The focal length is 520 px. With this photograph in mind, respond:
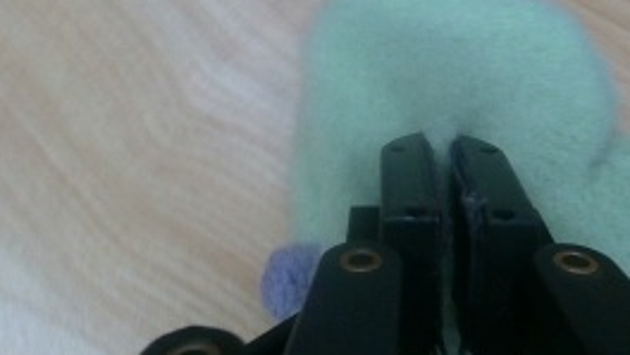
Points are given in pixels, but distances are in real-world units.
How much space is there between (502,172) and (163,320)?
74 mm

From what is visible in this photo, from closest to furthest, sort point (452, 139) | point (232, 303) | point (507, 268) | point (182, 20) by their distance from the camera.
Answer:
point (507, 268)
point (452, 139)
point (232, 303)
point (182, 20)

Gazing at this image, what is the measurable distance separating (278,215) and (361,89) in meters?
0.033

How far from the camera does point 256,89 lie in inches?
5.01

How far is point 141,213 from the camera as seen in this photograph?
118mm

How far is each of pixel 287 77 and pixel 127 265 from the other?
5.5 centimetres

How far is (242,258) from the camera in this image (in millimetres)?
114

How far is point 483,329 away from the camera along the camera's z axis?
2.77 inches

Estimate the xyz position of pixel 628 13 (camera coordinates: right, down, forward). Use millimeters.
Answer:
(88, -46, 133)

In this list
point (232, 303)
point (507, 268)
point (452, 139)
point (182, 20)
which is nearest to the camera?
point (507, 268)

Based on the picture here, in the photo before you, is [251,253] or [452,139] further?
[251,253]

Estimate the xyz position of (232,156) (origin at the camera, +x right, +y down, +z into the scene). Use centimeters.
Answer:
(-1.8, -0.5, 12.2)

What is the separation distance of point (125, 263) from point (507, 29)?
0.091m

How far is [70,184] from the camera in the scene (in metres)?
0.120

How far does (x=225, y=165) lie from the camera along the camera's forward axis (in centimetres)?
12.1

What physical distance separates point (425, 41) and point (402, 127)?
0.018 meters

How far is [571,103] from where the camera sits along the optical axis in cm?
9.1

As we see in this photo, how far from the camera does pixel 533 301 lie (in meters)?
0.064

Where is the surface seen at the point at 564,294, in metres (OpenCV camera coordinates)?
(0.029, 0.014, 0.058)

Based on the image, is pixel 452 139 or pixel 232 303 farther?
pixel 232 303

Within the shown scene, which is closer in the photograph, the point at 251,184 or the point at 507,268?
the point at 507,268

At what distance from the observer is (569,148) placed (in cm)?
9.1

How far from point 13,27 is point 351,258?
0.368 ft
